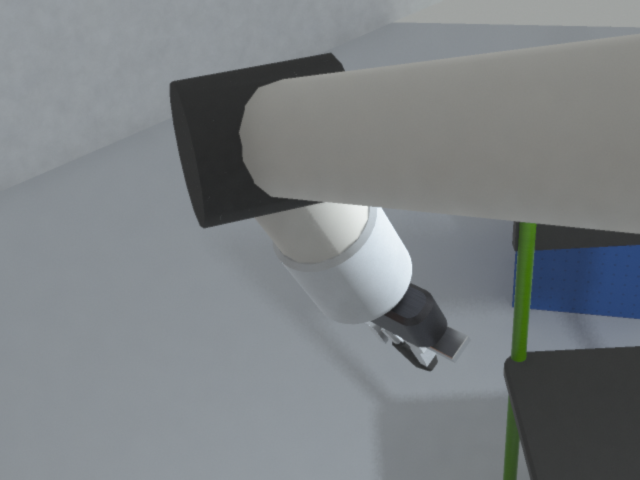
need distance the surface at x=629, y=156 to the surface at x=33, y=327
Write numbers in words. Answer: two hundred fifty-seven centimetres
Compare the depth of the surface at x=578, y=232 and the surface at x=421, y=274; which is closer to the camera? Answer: the surface at x=578, y=232
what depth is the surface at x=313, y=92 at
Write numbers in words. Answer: thirty-six centimetres
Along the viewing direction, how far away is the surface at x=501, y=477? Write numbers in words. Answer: two hundred three centimetres
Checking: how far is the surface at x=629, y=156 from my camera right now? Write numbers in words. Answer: twenty-two centimetres
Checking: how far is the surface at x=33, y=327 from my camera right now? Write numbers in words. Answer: two hundred sixty-one centimetres
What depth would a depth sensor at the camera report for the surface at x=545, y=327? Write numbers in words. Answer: two hundred forty-six centimetres
